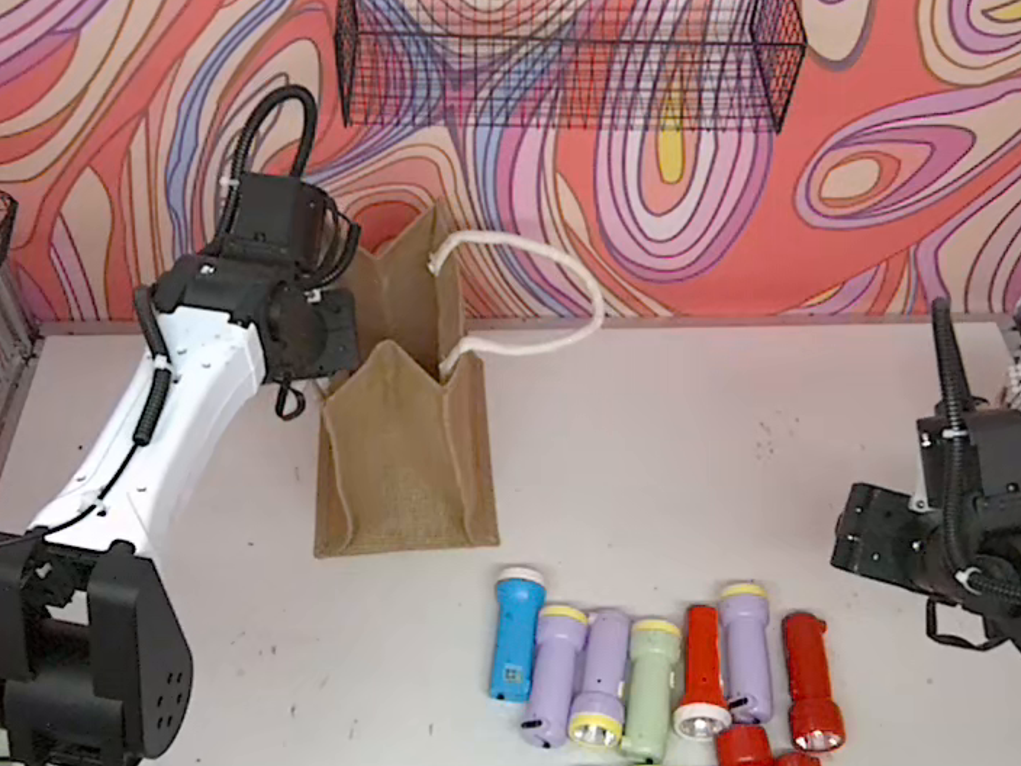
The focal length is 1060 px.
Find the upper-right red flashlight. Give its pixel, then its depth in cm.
(818, 727), 89.1 cm
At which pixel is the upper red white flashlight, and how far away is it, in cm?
(702, 714), 89.7 cm
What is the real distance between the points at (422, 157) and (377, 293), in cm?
17.8
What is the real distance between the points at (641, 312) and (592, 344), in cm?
34.6
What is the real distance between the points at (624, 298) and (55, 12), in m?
0.66
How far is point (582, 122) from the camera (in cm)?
108.7
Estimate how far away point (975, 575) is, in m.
0.60
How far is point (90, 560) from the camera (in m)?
0.53
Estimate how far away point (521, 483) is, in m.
1.08
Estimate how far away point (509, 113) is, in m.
1.07
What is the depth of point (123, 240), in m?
1.17
